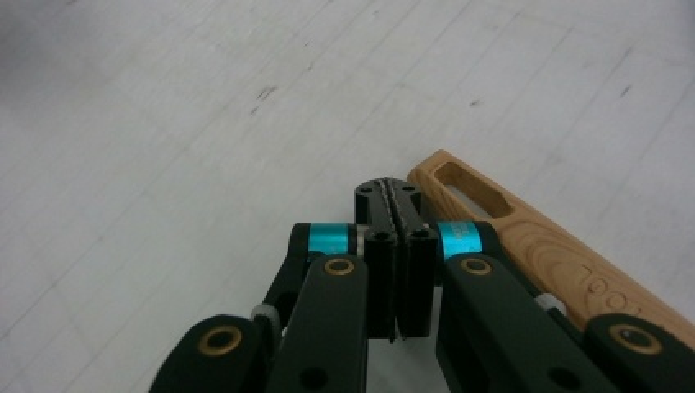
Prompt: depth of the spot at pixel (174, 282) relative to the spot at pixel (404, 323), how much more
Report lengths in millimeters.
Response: About 46 mm.

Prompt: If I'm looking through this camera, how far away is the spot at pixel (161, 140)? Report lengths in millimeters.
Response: About 155 mm.

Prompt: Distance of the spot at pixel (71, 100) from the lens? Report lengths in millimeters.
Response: About 187 mm.

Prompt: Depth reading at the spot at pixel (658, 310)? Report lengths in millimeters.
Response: About 69 mm.

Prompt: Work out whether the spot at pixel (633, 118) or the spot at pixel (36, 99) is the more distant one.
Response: The spot at pixel (36, 99).

